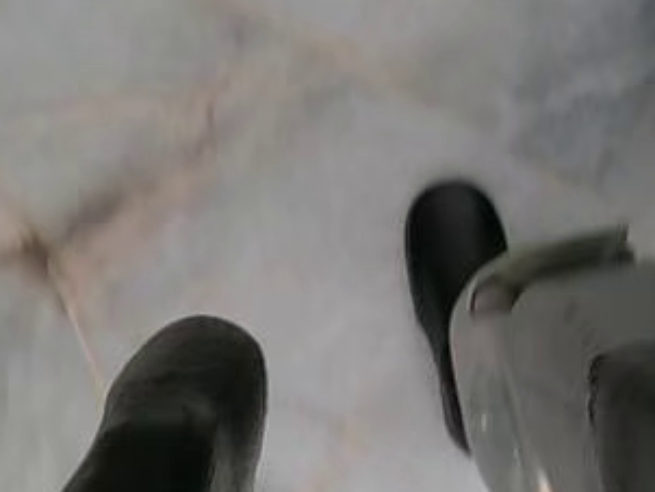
### what is distance of point x=298, y=180 to the camera
Reply in plain English.
It's roughly 61.5 centimeters from the lens.

### what is distance of point x=103, y=306 to the camera
Reply in plain English.
The camera is 63.1 centimeters from point x=103, y=306.

### How much distance separates the camera from point x=387, y=137? Reply in plain English.
Estimated at 61.0 centimeters.

### how far is point x=387, y=137 from point x=103, y=5 in real life
Reply in plain English.
That's roughly 21.2 centimeters.

### From the camera, how far is point x=213, y=235? Reply in plain English.
I'd estimate 62.1 centimeters.

### Checking: how far is point x=103, y=5 from my camera right now? Reply in plain English.
It's about 61.7 centimeters away.

### the depth at point x=209, y=204? Reply in plain English.
It's about 62.0 centimeters away.

